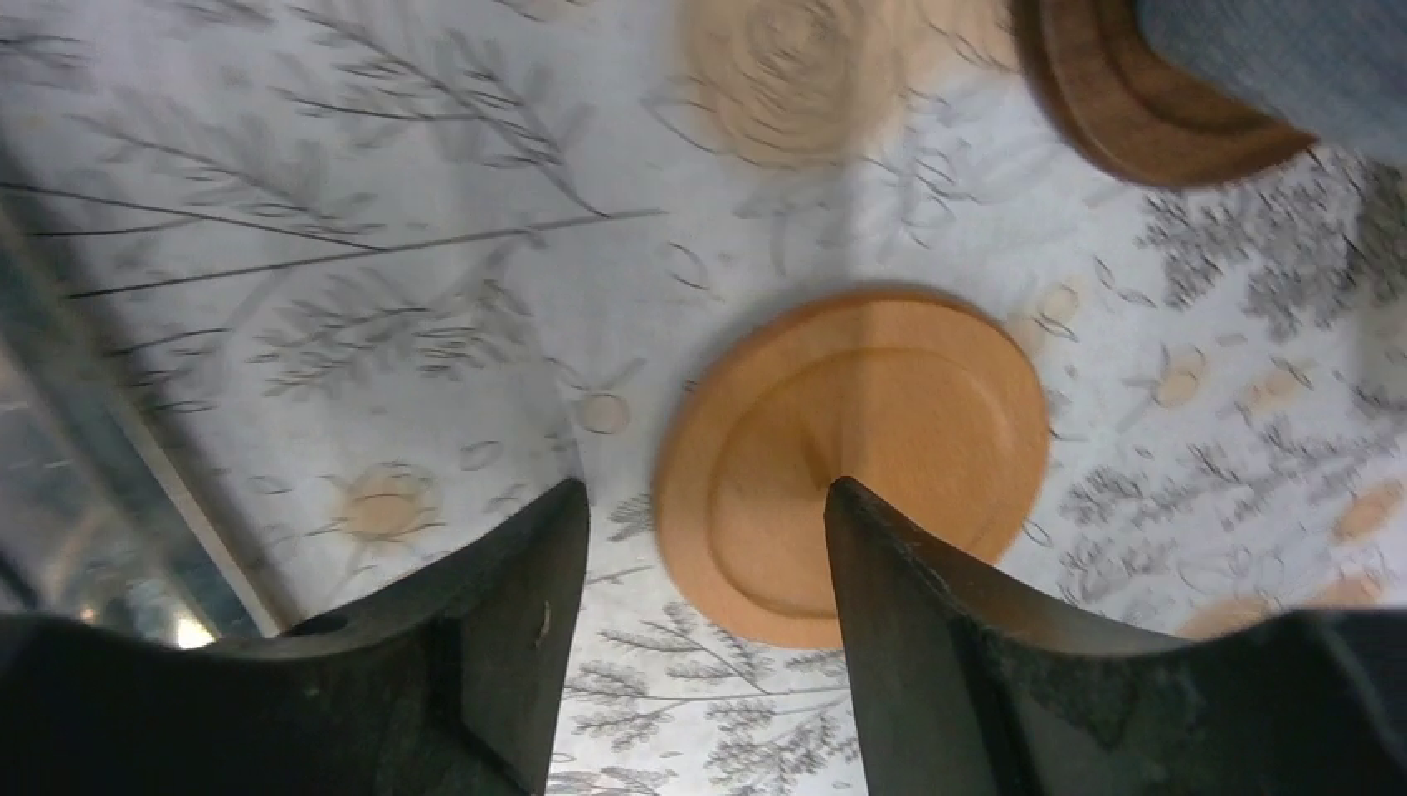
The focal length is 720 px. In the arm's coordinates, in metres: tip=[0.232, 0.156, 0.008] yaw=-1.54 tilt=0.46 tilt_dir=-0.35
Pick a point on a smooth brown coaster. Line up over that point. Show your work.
Smooth brown coaster: at (876, 390)
Going straight down, the gripper lands at: (703, 483)
Offset right in the image ≈ 0.037 m
Offset up in the image ≈ 0.019 m
Image right, in the arm's axes = (cos(yaw), sin(yaw)) = (cos(-1.54), sin(-1.54)) = (0.031, -1.000)
Image up, in the arm's axes = (-sin(yaw), cos(yaw)) = (1.000, 0.031)
Move = offset right × image right + offset up × image up = 0.037 × (0.031, -1.000) + 0.019 × (1.000, 0.031) = (0.020, -0.036) m
Goal = tip + move = (0.232, 0.156) + (0.020, -0.036) = (0.252, 0.120) m
Length of the move = √(0.020² + (-0.036)²) = 0.041 m
Lined up already (within 0.02 m)? 0.041 ≥ 0.02, so no
